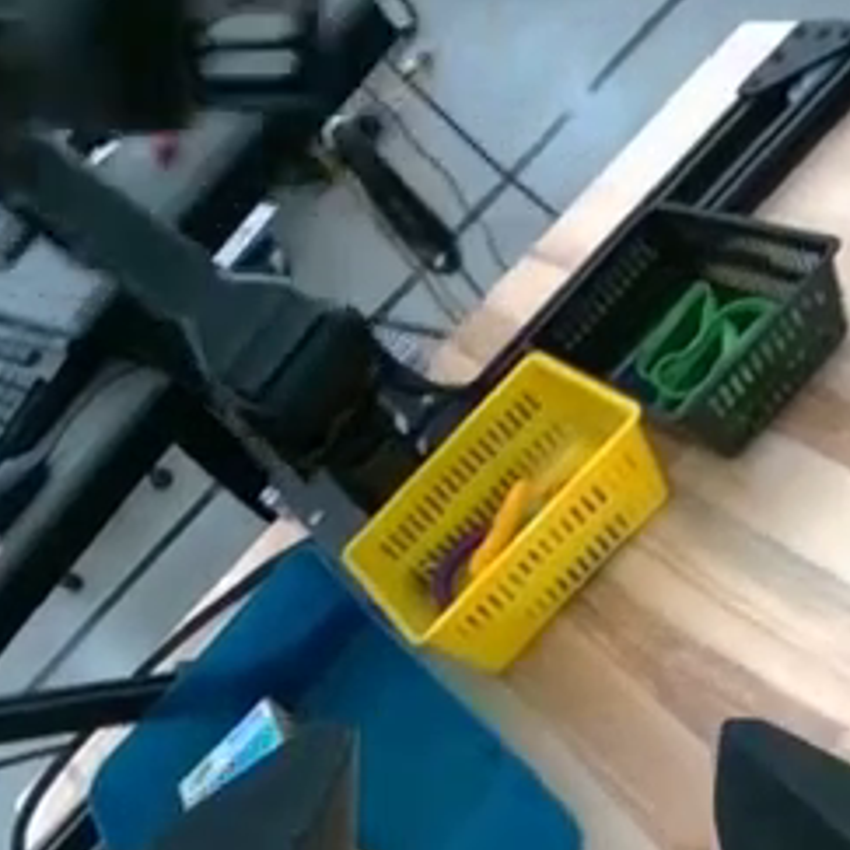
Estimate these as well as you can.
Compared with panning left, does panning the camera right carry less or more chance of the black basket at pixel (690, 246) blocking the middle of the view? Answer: more
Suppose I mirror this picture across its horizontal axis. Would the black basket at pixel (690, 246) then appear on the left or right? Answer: right
